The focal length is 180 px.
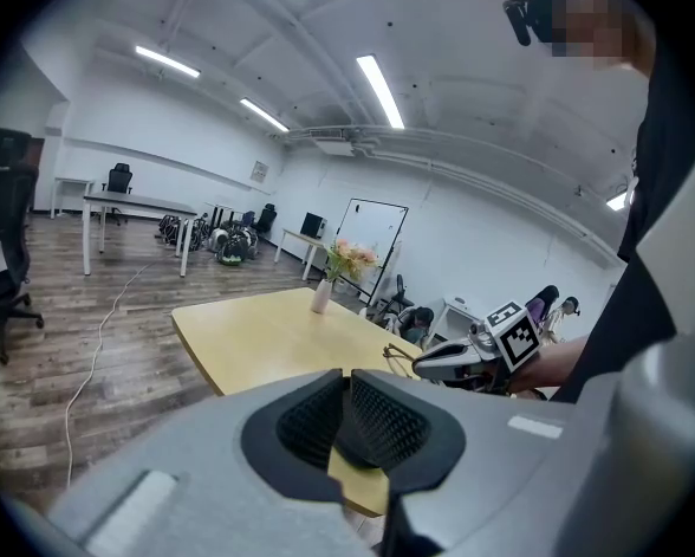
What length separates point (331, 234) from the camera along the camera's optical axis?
415.8 cm

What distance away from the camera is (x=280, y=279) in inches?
115.53

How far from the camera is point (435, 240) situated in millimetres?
3118

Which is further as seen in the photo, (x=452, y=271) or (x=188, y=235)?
(x=452, y=271)

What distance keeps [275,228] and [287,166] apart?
2.07 metres

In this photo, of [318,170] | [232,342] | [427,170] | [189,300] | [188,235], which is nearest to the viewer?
[232,342]

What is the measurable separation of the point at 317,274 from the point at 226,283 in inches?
81.09

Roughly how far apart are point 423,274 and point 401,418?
3450mm

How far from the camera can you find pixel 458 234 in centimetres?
293.0

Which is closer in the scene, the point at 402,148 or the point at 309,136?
the point at 402,148

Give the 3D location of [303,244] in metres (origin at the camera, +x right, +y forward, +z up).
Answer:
(-1.161, 4.564, 0.905)

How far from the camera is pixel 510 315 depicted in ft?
0.68

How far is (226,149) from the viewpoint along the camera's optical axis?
3.40 metres

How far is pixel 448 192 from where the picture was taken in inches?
117.91

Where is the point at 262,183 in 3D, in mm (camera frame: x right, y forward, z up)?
(-2563, 4796, 2903)

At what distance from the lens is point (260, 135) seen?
154.55 inches

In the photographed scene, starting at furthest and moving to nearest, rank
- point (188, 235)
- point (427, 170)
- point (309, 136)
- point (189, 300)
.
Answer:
point (309, 136) → point (427, 170) → point (188, 235) → point (189, 300)

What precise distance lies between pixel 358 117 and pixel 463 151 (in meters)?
2.17

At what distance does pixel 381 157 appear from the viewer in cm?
327.8

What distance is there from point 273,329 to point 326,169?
4.87 metres

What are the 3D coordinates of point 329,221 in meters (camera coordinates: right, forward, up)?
(-0.440, 4.192, 1.374)

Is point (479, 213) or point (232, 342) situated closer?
point (232, 342)

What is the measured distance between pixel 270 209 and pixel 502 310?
19.486ft
